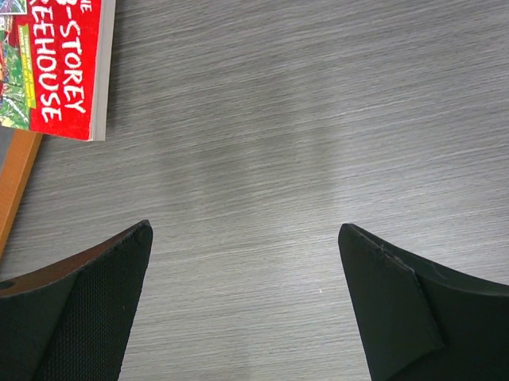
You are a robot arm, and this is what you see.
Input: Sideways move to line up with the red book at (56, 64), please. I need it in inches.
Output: 5.8 inches to the left
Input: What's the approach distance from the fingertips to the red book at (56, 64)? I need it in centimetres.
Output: approx. 14.5 centimetres
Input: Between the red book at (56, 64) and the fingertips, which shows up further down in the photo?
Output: the fingertips
